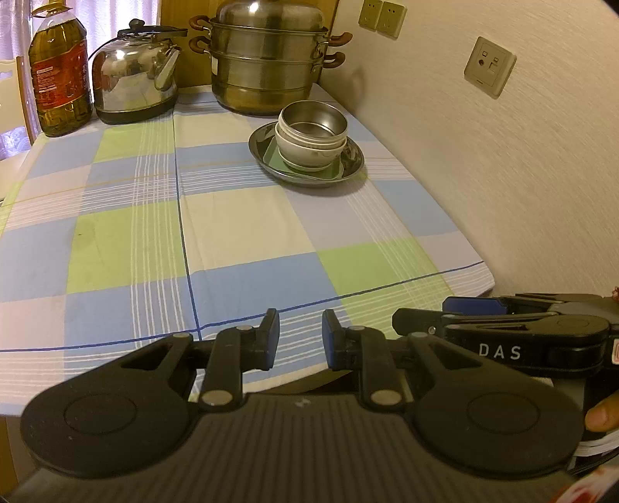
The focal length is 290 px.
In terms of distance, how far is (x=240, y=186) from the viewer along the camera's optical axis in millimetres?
460

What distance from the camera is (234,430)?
4.9 centimetres

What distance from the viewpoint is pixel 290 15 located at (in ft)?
1.514

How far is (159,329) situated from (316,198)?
0.312 meters

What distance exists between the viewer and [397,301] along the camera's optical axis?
1.199ft

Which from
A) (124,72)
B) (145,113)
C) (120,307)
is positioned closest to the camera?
(120,307)

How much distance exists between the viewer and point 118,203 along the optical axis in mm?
392

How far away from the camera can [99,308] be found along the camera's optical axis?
28.0cm

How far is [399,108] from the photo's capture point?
57.9cm

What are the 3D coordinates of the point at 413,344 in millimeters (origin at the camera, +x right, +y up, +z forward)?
(37, -33, 87)

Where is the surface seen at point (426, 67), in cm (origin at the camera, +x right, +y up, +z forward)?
(25.6, 36.4, 47.2)

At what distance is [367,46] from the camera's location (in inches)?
24.09

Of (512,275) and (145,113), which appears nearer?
(512,275)

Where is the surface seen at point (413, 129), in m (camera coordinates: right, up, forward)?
(0.242, 0.250, 0.557)

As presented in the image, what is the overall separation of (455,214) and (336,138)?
0.901ft

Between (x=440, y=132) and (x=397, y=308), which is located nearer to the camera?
(x=397, y=308)

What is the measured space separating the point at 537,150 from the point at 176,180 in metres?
0.593

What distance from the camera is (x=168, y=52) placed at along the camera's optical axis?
17.84 inches

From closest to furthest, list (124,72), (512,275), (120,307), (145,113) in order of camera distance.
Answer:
1. (120,307)
2. (512,275)
3. (124,72)
4. (145,113)

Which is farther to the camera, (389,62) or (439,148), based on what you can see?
(389,62)

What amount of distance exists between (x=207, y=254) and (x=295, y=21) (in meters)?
0.507

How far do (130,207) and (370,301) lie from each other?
380mm

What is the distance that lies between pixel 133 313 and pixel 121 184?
0.831ft
